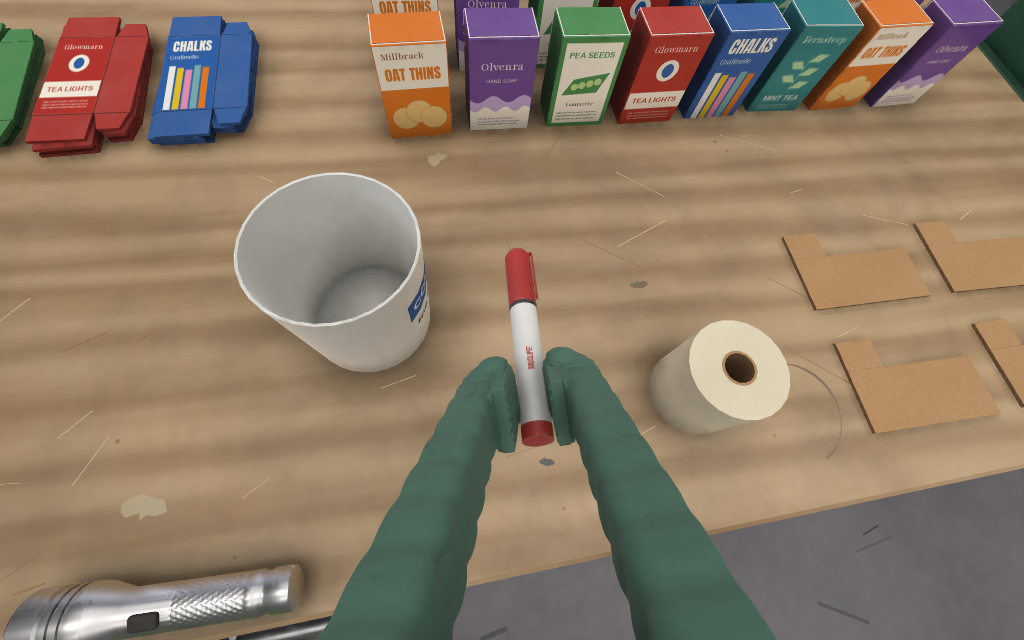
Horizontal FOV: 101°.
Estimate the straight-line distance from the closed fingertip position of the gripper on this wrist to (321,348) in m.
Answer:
0.176

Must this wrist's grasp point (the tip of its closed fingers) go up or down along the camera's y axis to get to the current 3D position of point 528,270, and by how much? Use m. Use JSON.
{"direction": "up", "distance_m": 0.072}

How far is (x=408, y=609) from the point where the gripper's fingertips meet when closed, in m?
0.151

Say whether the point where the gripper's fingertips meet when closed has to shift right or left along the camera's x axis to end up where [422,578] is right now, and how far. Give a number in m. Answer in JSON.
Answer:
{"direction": "left", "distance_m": 0.030}

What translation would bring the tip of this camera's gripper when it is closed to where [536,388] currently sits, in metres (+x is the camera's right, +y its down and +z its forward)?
(0.003, -0.001, 0.002)

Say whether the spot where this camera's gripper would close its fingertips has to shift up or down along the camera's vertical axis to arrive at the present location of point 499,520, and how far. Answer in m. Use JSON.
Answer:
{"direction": "down", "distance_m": 0.125}

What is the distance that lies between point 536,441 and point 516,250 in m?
0.131

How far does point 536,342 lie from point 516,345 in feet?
0.039

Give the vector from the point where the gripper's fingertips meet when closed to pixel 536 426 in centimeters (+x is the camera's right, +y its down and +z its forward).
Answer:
(0.2, 1.6, -1.1)

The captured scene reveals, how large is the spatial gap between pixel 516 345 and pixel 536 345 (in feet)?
0.039

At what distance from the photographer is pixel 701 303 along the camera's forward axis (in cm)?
43.9

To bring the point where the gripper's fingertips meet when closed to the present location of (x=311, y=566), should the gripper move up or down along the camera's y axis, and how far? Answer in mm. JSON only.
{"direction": "down", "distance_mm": 150}

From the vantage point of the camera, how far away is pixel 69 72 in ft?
1.534

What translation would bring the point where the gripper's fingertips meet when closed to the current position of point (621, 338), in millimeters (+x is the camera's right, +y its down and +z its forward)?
(97, -20, 187)

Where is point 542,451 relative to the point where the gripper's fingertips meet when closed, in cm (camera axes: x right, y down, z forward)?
(1.6, 7.6, 14.0)

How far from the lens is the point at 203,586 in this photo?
291 millimetres

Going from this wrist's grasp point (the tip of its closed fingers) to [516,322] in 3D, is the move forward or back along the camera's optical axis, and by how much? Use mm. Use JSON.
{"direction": "forward", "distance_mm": 30}

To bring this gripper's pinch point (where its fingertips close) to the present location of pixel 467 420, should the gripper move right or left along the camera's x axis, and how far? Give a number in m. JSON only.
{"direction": "left", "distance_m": 0.028}

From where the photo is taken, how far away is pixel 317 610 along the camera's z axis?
31.4 cm

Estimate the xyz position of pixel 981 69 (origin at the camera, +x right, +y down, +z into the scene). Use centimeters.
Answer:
(69.3, -37.0, 62.8)
